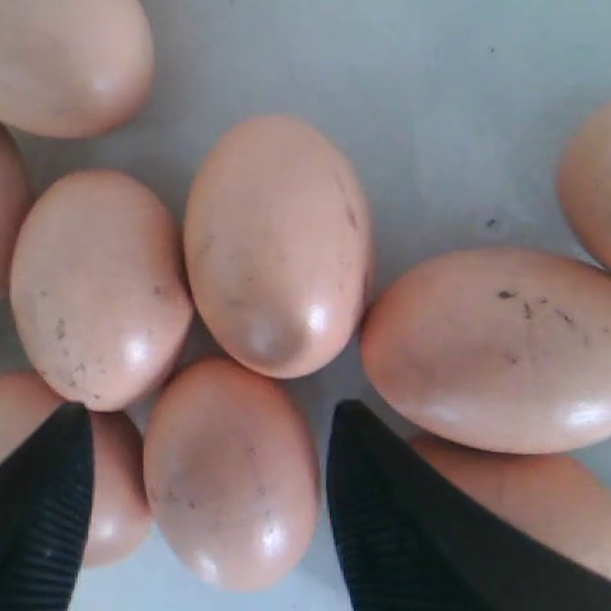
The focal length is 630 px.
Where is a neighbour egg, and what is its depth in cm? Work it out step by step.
Position in the image: (494, 344)
Edge pixels: (492, 248), (492, 449)
Span in pixels = 449 - 248 = 201 px
Actual span ~ 3.9 cm
Depth = focal length * actual span / span in pixels = 630 * 3.9 / 201 = 12.2 cm
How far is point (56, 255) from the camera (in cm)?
13.3
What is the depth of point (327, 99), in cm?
15.8
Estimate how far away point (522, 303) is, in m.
0.114
